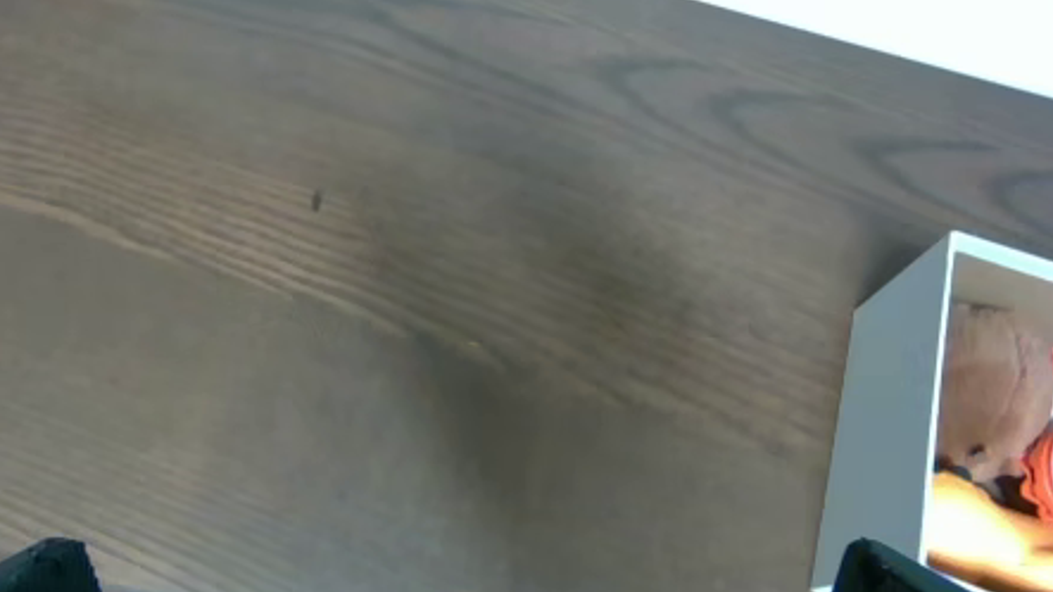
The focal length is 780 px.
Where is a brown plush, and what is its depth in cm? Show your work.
Pixel: (997, 372)
Opposite edges: (987, 484), (1006, 309)
Span in the image = √((1006 − 987)² + (484 − 309)²) = 176 px
True span ≈ 9.2 cm
Depth = focal length × true span / span in the image = 780 × 9.2 / 176 = 40.8 cm
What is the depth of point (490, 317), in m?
0.49
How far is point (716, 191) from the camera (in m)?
0.53
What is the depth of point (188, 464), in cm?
44.1
